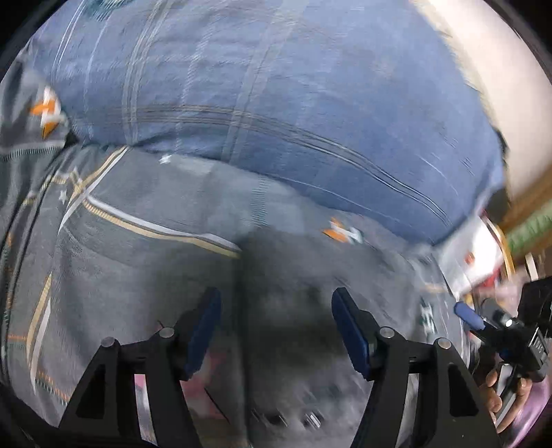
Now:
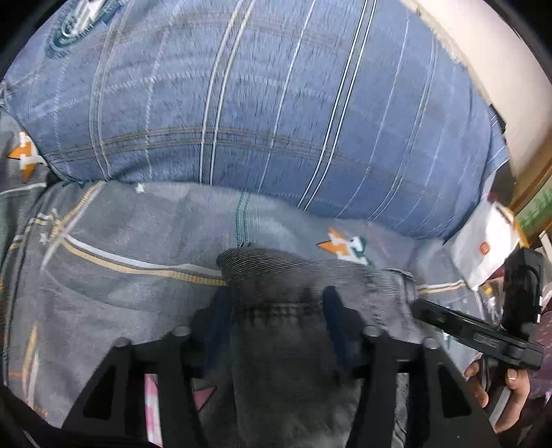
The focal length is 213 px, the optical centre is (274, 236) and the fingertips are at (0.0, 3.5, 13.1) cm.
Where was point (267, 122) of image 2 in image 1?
[294, 116]
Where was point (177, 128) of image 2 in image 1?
[211, 107]
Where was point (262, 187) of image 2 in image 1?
[278, 173]
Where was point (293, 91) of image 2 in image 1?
[322, 92]
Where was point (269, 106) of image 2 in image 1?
[299, 102]
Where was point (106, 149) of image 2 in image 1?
[136, 116]
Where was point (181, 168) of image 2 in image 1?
[207, 145]
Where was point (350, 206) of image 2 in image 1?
[352, 200]
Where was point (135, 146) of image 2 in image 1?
[166, 118]
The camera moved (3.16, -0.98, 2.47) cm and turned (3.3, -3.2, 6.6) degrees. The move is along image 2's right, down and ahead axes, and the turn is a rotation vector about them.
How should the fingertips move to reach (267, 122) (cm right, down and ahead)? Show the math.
Same point in image 1: (294, 116)
Lens distortion: too large to triangulate
Depth ≈ 22.9 cm
Right of the camera ≈ -0.9 cm
Down from the camera ≈ -13.6 cm
Offset = (right, down, depth) - fingertips = (-0.9, -13.6, 22.9) - (0.0, 3.5, 13.1) = (-0.9, -17.1, 9.8) cm
Between the fingers? no
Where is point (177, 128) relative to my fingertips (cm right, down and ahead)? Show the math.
Same point in image 1: (211, 107)
Lens distortion: too large to triangulate
Depth ≈ 20.6 cm
Right of the camera ≈ -11.4 cm
Down from the camera ≈ -12.6 cm
Offset = (right, down, depth) - fingertips = (-11.4, -12.6, 20.6) - (0.0, 3.5, 13.1) = (-11.4, -16.1, 7.5) cm
Between the fingers? no
